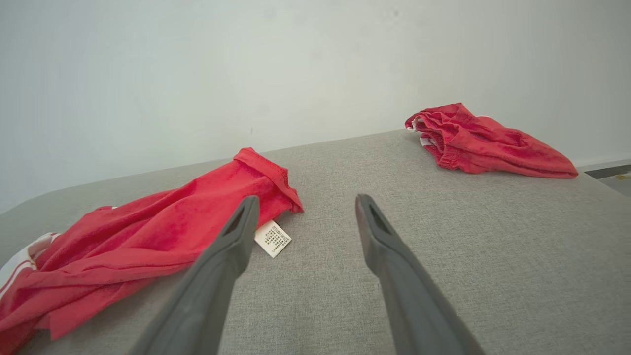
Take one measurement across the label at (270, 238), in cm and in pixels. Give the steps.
Actual size ≈ 2.7 cm
Endpoints: (261, 248), (281, 228)
Size in pixels = √((281 - 261)² + (248 - 228)²) = 28 px
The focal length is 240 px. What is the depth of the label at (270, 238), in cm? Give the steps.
Distance from the camera = focal length × actual size / size in pixels = 240 × 2.7 / 28 = 23.1 cm
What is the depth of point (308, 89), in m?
0.580
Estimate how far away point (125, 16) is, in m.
0.500
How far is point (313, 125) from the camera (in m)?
0.625
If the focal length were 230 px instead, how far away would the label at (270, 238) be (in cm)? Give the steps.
Distance from the camera = focal length × actual size / size in pixels = 230 × 2.7 / 28 = 22.2 cm
